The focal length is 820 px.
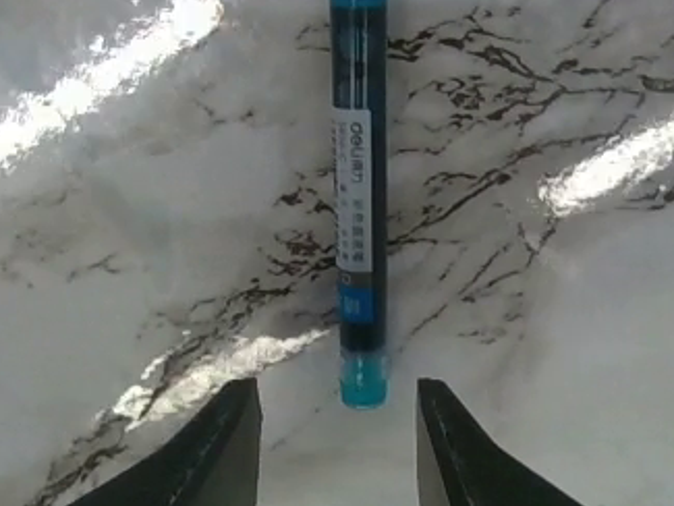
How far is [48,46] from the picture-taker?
14.7 cm

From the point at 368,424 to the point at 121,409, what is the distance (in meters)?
0.053

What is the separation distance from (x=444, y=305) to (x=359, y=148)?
0.126ft

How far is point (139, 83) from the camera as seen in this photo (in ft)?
0.488

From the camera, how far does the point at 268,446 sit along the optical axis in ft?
0.575

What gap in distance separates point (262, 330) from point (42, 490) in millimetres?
66

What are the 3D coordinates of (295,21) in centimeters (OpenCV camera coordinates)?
(-0.7, -4.0, 14.3)

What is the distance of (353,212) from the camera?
0.146 meters

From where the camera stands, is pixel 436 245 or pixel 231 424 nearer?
pixel 231 424

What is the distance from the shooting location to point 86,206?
15.8 centimetres

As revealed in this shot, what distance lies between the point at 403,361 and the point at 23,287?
78 mm

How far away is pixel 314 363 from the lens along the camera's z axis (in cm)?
16.7

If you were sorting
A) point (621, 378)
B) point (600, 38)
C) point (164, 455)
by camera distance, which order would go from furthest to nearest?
1. point (621, 378)
2. point (600, 38)
3. point (164, 455)

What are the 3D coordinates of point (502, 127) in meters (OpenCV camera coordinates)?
(0.030, -0.023, 0.147)

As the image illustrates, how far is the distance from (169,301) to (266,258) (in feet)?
0.073

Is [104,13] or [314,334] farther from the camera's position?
[314,334]

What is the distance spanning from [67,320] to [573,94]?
108mm

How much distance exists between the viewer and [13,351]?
0.559 feet

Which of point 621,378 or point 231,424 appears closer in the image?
point 231,424

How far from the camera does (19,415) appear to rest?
0.579ft

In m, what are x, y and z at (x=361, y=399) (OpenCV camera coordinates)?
(0.005, 0.029, 0.160)

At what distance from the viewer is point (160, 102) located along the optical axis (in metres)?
0.150

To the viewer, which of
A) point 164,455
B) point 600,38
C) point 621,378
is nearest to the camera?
point 164,455
